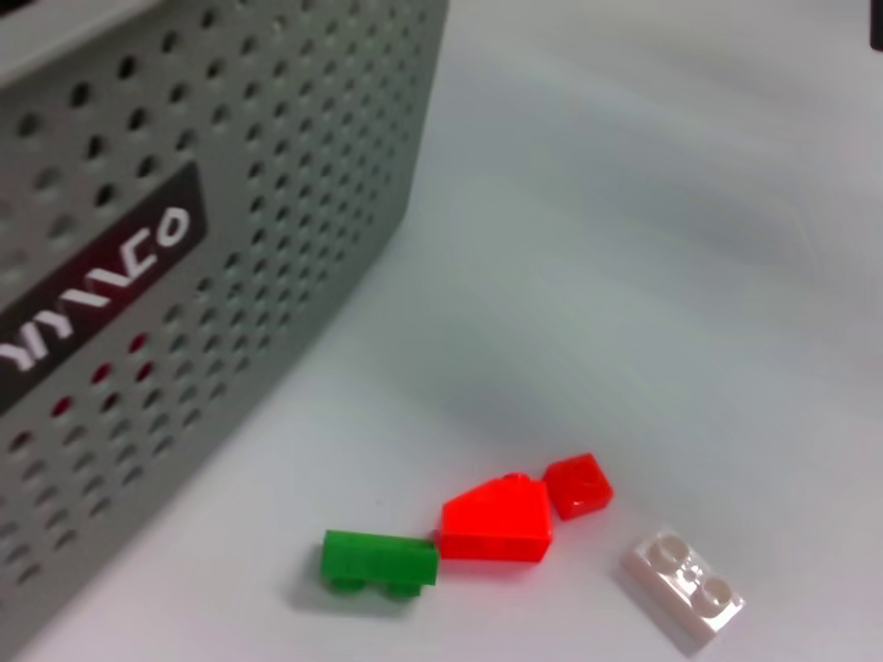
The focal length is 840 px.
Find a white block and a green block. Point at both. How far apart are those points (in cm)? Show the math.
White block: at (683, 589), depth ≈ 23.8 cm
Green block: at (380, 560), depth ≈ 22.6 cm
Gap across the image ≈ 8.5 cm
Depth gap = 23.8 - 22.6 = 1.2 cm
Straight-line distance = sqrt(gap across the image^2 + depth gap^2) = sqrt(8.5^2 + 1.2^2) = 8.6 cm
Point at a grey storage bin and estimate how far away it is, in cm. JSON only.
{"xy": [209, 181], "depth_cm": 17.5}
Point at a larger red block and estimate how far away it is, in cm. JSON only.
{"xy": [497, 522], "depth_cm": 23.7}
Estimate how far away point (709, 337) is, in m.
0.31
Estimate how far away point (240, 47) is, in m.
0.17
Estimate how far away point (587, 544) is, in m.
0.25
